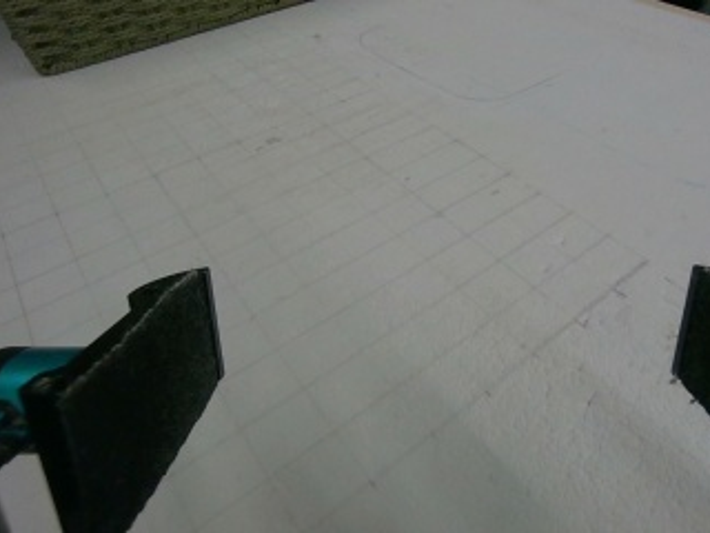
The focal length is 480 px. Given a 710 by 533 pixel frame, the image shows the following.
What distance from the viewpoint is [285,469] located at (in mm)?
149

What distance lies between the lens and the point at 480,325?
17.8 centimetres

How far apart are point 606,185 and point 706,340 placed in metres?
0.168

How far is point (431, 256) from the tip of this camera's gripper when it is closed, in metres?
0.095

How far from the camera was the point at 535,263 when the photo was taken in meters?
0.197

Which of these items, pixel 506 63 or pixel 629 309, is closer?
pixel 629 309

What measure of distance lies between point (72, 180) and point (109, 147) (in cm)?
3.2

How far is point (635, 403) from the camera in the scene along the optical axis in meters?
0.151

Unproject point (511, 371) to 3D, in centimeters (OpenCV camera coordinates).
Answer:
(5.5, 3.7, 16.4)

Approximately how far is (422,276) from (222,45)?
278 mm

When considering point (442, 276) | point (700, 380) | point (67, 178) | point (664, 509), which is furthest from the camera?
point (67, 178)

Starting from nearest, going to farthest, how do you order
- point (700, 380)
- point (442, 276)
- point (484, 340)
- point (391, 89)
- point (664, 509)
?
1. point (700, 380)
2. point (664, 509)
3. point (484, 340)
4. point (442, 276)
5. point (391, 89)

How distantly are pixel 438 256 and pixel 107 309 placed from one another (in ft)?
0.445

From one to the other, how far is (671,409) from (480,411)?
6.2 cm

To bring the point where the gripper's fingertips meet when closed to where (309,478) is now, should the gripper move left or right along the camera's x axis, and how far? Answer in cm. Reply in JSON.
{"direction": "left", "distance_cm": 3.2}

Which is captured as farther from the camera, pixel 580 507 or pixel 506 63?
pixel 506 63

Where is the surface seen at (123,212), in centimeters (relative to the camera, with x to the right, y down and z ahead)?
(-11.1, -2.6, 24.2)

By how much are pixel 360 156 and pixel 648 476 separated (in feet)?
0.630

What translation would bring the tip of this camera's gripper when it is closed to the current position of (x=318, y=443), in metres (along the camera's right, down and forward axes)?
(-0.029, 0.049, 0.042)

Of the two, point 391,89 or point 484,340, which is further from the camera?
point 391,89

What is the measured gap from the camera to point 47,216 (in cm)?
24.5

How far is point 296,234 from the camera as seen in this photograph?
221 millimetres

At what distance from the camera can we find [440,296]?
189 mm

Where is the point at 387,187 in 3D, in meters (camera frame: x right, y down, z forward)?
(0.016, -0.039, 0.239)

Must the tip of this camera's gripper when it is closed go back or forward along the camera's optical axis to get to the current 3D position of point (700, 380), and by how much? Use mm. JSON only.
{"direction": "back", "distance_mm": 29}

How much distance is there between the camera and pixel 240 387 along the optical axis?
0.170 m

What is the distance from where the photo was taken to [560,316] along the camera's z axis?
0.581 ft
